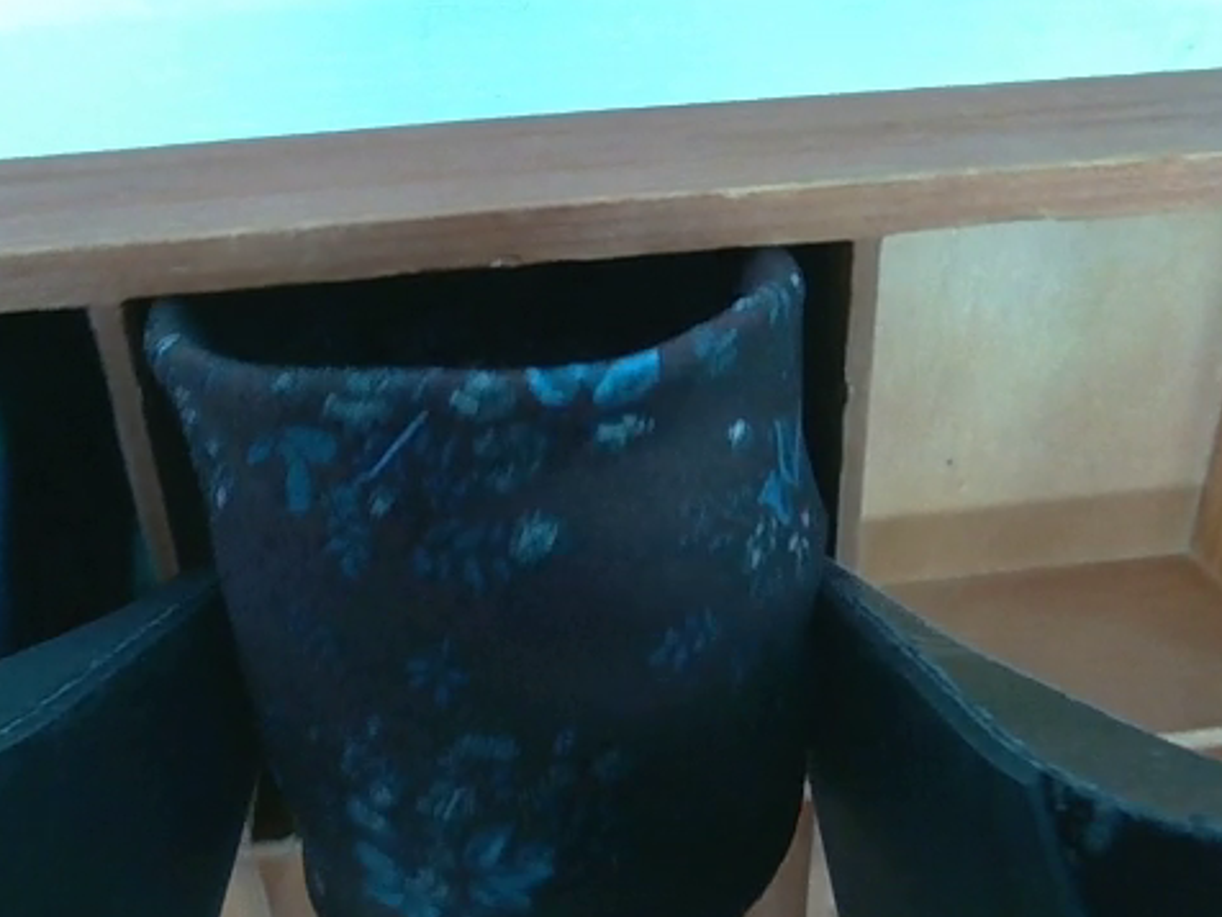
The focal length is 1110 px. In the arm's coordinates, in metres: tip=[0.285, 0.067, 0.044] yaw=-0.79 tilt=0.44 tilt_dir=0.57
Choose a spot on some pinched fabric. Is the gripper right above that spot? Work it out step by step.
Pinched fabric: at (522, 532)
Going straight down, the gripper lands at: (528, 571)
Gap right in the image: about -0.002 m
Gap up in the image: about 0.032 m
Image right, in the arm's axes = (cos(yaw), sin(yaw)) = (cos(-0.79), sin(-0.79)) = (0.704, -0.710)
Image up, in the arm's axes = (-sin(yaw), cos(yaw)) = (0.710, 0.704)
Move = gap right * image right + gap up * image up = -0.002 * (0.704, -0.710) + 0.032 * (0.710, 0.704) = (0.021, 0.024) m
Target = tip + move = (0.285, 0.067) + (0.021, 0.024) = (0.306, 0.091) m
Distance to move = sqrt(0.021^2 + 0.024^2) = 0.032 m
Lined up (within 0.02 m)? 0.032 >= 0.02, so no
